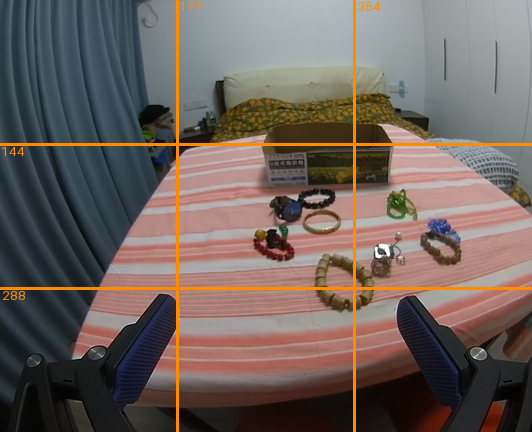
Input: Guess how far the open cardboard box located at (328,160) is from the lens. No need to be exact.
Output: Looks like 0.5m.
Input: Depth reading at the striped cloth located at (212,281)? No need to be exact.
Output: Around 0.4m.
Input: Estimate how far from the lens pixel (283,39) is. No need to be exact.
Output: Somewhere near 2.2m.
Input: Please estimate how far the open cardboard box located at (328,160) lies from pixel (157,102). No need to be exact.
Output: ~2.7m
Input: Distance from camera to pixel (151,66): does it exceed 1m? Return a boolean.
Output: True
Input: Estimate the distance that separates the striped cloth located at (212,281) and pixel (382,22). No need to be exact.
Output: About 3.1m, straight-line.
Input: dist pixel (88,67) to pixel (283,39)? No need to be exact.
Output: roughly 1.8m
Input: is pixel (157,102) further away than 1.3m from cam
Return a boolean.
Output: True
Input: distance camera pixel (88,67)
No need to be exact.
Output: 1.3m.
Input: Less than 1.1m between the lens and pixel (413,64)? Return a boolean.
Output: False
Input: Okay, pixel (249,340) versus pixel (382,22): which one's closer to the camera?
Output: Pixel (249,340) is nearer.
